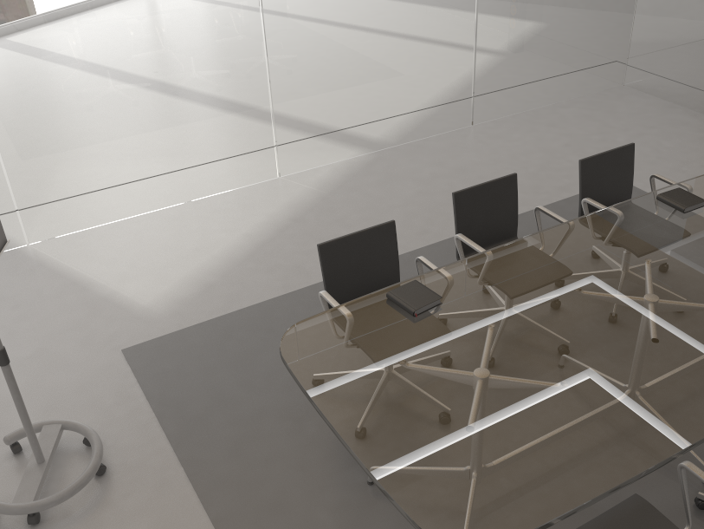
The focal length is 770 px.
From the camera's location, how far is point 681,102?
6.98 metres

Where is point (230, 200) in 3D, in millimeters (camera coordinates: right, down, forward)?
(-899, -472, 5751)

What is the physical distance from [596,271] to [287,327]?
1780 mm

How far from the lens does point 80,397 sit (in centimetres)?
394

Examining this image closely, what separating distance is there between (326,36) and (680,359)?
3791 mm

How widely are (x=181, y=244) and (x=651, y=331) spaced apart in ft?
10.7

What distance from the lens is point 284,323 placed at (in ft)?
14.4

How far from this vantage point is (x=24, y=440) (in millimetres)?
3701

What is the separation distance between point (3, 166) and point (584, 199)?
188 inches

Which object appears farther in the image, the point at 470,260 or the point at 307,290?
the point at 307,290

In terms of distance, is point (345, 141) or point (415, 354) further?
point (345, 141)

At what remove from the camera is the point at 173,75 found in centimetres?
529

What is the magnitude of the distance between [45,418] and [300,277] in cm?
169

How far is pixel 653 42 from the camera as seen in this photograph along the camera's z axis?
7067 millimetres

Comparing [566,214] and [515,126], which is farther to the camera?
[515,126]

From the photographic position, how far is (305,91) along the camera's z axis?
583 cm

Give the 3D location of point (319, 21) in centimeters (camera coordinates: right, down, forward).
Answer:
(-24, -177, 564)

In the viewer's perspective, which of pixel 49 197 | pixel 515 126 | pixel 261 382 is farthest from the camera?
pixel 515 126

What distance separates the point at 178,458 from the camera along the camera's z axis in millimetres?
3541

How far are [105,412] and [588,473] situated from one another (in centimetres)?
244

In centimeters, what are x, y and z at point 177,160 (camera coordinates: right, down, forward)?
(-125, -74, 558)

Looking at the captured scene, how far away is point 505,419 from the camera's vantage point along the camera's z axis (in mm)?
2634

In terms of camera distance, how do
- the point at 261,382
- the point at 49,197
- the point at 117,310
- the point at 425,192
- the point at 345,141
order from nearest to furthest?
the point at 261,382, the point at 117,310, the point at 49,197, the point at 425,192, the point at 345,141
